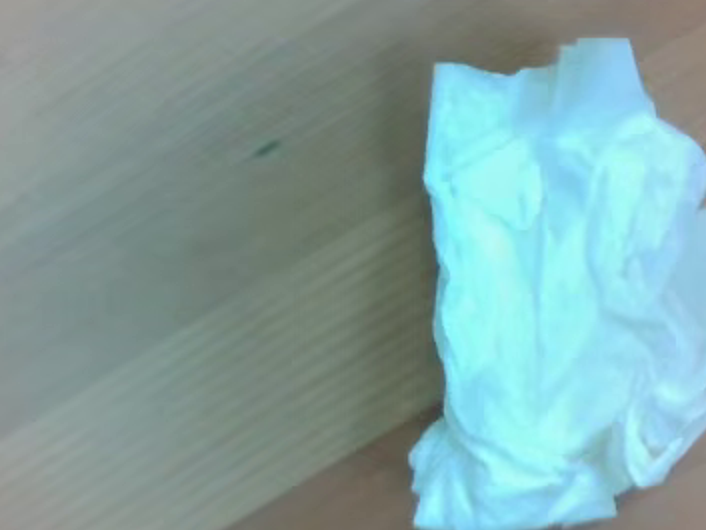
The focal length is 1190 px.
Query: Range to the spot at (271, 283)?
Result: about 24.5 centimetres
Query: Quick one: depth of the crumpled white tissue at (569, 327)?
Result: about 21.8 centimetres
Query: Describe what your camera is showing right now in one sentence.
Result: A crumpled white, tissue-like item lies on the right side of a brown wooden surface that has a small dark mark on it.
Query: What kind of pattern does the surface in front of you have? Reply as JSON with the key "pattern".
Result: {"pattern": "wood grain"}
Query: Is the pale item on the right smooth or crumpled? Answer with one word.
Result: Crumpled
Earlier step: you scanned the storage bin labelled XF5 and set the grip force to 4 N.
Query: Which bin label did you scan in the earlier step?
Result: Bin XF5
